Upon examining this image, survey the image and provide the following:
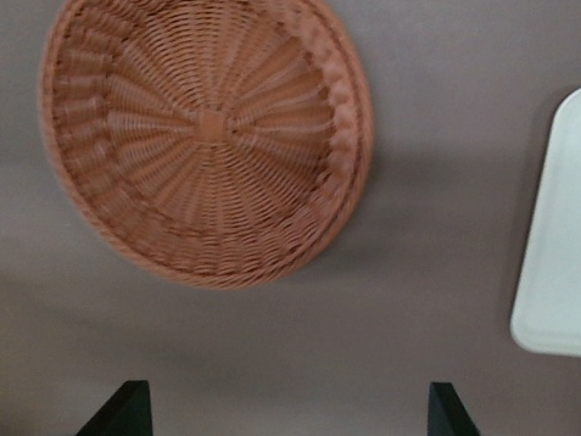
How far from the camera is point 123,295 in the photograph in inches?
21.07

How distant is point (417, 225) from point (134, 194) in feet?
0.919

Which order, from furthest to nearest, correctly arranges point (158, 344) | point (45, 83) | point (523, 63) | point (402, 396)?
point (158, 344)
point (402, 396)
point (45, 83)
point (523, 63)

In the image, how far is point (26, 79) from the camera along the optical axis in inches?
19.02

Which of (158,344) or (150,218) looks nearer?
(150,218)

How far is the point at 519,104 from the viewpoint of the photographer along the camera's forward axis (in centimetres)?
40.7

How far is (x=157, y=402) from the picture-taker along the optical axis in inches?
22.48

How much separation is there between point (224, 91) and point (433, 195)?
0.217m

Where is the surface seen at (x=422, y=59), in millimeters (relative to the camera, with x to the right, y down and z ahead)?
(116, -139, 412)

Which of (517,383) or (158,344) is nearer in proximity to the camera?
(517,383)

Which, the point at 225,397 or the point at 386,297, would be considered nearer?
the point at 386,297

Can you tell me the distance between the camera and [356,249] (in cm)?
47.3

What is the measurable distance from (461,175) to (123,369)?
0.438m

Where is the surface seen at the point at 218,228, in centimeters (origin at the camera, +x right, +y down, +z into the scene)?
(-7.0, 1.1, 47.6)

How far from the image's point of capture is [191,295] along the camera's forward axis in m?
0.521

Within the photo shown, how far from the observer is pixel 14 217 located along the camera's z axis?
53.0cm

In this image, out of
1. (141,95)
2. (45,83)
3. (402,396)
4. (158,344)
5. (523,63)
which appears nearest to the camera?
(523,63)

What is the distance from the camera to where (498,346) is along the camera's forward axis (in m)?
0.475

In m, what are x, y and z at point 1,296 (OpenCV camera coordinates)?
(-0.329, 0.091, 0.563)

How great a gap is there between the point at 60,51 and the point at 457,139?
35.2 cm

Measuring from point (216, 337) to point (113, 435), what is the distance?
41.7cm

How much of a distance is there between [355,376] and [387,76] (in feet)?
1.043

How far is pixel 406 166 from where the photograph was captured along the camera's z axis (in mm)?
441
